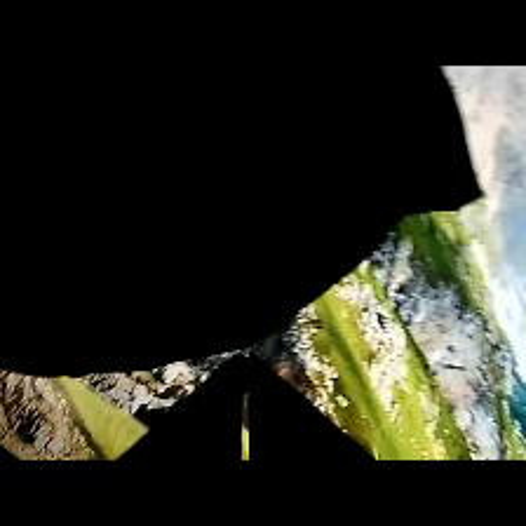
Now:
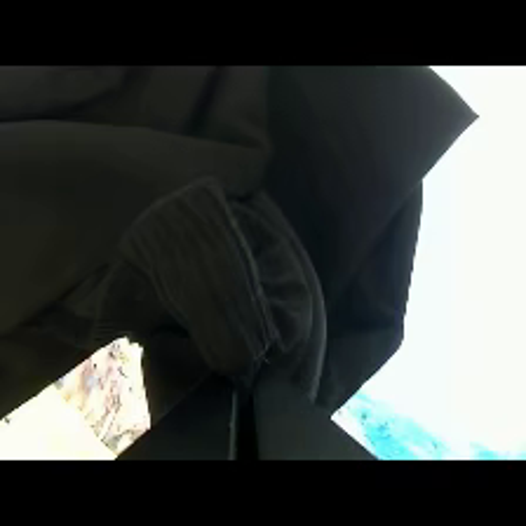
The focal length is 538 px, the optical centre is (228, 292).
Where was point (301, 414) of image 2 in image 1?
on the gripper
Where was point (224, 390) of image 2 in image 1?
on the gripper
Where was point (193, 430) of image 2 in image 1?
on the gripper
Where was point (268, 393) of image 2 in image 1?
on the gripper
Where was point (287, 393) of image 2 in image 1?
on the gripper
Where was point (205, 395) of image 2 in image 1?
on the gripper
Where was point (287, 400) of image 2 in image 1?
on the gripper
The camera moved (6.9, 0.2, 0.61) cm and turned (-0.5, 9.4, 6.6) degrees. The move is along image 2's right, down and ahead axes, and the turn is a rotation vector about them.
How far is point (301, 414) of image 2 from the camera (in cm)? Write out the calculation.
Same point in image 1: it moves with the camera, so can't triangulate
Estimated depth ≈ 12.1 cm
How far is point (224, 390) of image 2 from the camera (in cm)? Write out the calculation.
Same point in image 1: it moves with the camera, so can't triangulate
Estimated depth ≈ 13.4 cm
